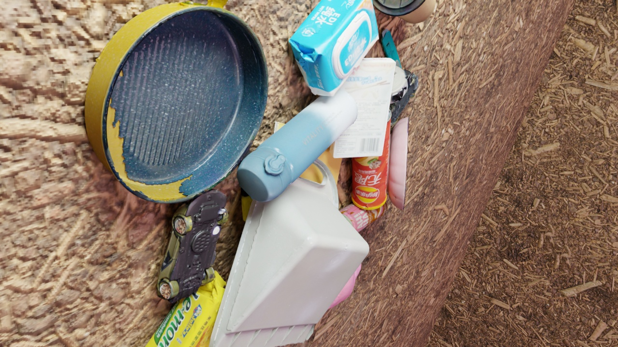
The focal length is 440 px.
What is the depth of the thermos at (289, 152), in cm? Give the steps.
Edge pixels: (246, 193), (349, 94)
True span across the line of sight ≈ 18.8 cm
Apparent span = √((349 - 246)² + (193 - 94)²) = 143 px
Distance from the camera = focal length · true span / apparent span = 440 · 18.8 / 143 = 57.8 cm
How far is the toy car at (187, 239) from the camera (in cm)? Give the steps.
Edge pixels: (206, 191), (181, 299)
True span across the line of sight ≈ 13.4 cm
Apparent span = √((206 - 181)² + (299 - 191)²) = 111 px
Distance from the camera = focal length · true span / apparent span = 440 · 13.4 / 111 = 53.1 cm
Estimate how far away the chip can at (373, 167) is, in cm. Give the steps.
Edge pixels: (389, 111), (384, 204)
True span across the line of sight ≈ 17.4 cm
Apparent span = √((389 - 384)² + (204 - 111)²) = 93 px
Distance from the camera = focal length · true span / apparent span = 440 · 17.4 / 93 = 82.3 cm
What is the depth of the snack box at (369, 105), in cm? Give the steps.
Edge pixels: (372, 57), (355, 157)
True span across the line of sight ≈ 15.7 cm
Apparent span = √((372 - 355)² + (157 - 57)²) = 101 px
Distance from the camera = focal length · true span / apparent span = 440 · 15.7 / 101 = 68.4 cm
